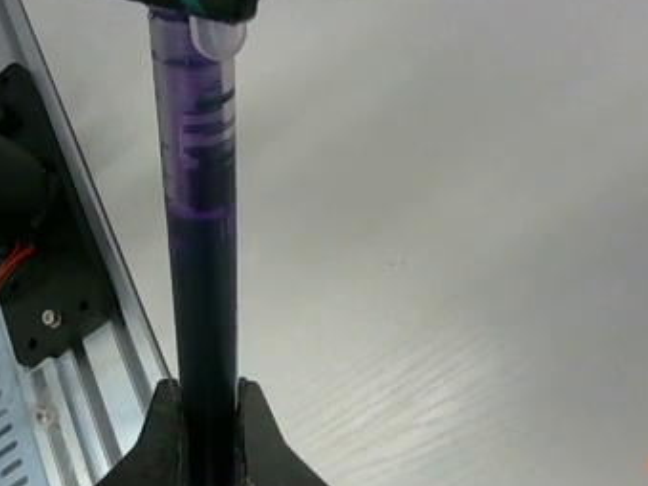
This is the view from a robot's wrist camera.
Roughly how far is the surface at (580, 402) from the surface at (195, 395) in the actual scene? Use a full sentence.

Measured point to point, the surface at (580, 402) and the surface at (195, 395) are 21.4 cm apart.

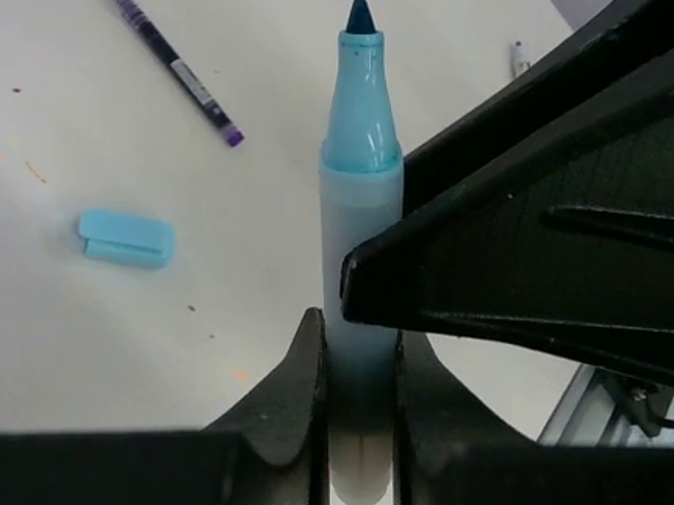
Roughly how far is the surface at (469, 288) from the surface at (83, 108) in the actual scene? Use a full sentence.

Measured point to point, the surface at (469, 288) and the surface at (83, 108) are 28.1 cm apart.

